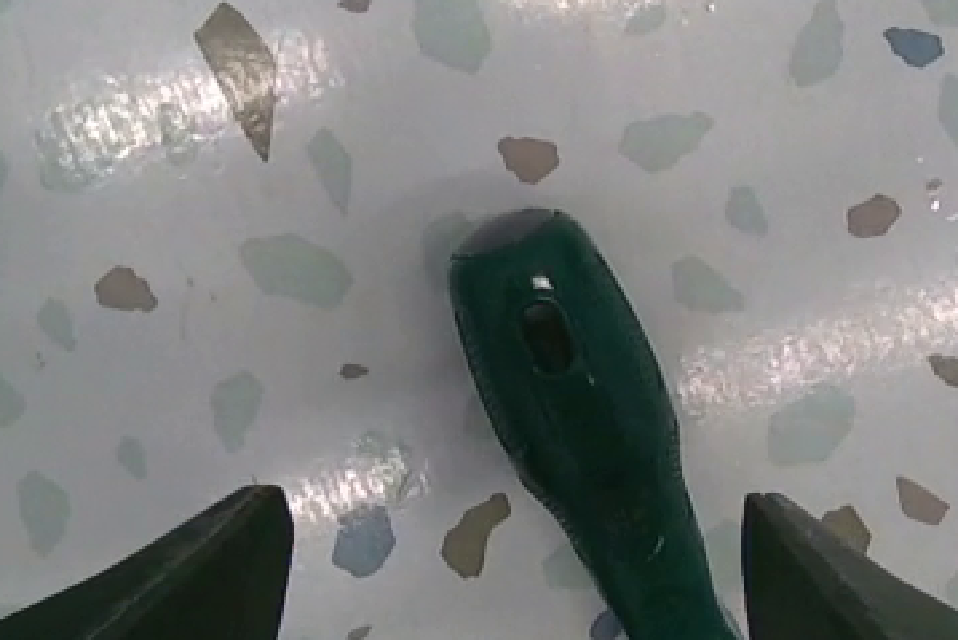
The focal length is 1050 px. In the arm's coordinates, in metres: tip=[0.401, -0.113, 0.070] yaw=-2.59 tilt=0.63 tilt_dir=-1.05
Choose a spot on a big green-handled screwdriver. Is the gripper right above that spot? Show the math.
Big green-handled screwdriver: pixel (557, 349)
Spot straight below the gripper: (515, 447)
Error right in the picture ≈ 0.007 m
Error up in the picture ≈ 0.018 m
Picture right, in the arm's axes = (cos(yaw), sin(yaw)) = (cos(-2.59), sin(-2.59)) = (-0.852, -0.524)
Picture up, in the arm's axes = (-sin(yaw), cos(yaw)) = (0.524, -0.852)
Move = error right × picture right + error up × picture up = 0.007 × (-0.852, -0.524) + 0.018 × (0.524, -0.852) = (0.003, -0.019) m
Target = tip + move = (0.401, -0.113) + (0.003, -0.019) = (0.404, -0.132) m
Distance to move = √(0.003² + (-0.019)²) = 0.019 m
Lined up (within 0.02 m)? 0.019 < 0.02, so yes
